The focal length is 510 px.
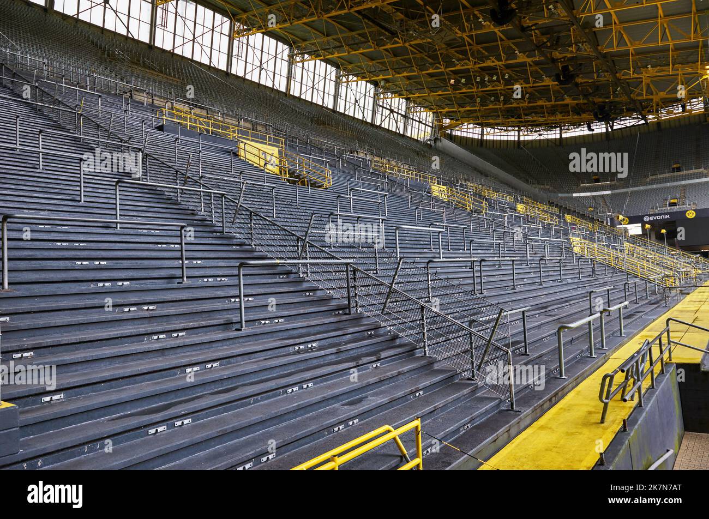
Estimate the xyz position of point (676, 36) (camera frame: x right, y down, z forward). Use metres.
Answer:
(17.15, -11.88, 27.23)

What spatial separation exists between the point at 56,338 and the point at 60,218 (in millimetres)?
2050

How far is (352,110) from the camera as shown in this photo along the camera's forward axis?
4028 cm

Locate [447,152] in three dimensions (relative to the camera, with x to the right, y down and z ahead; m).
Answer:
(8.60, -9.92, 47.25)

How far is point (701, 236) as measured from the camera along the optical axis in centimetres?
4150

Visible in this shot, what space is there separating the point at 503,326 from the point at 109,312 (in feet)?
21.6

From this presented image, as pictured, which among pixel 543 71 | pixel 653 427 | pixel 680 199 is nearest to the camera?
pixel 653 427

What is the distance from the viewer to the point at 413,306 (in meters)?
8.81

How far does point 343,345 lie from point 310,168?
13636 mm

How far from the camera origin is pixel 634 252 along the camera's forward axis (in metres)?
28.7

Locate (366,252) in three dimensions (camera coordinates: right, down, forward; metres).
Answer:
(0.27, -0.16, 11.17)

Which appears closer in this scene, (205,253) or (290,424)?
(290,424)

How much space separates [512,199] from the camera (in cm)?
3606

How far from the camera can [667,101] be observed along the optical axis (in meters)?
40.3

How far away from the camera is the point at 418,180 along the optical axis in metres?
27.7

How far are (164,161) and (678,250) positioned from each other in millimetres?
37717

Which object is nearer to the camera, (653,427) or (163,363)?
(163,363)

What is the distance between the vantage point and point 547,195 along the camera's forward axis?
162ft

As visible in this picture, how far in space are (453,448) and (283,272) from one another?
461cm

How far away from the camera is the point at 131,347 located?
5.30 metres

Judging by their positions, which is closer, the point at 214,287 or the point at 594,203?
the point at 214,287

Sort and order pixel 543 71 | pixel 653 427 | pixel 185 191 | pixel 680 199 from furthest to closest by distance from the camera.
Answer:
pixel 680 199
pixel 543 71
pixel 185 191
pixel 653 427

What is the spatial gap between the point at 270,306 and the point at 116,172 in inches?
238
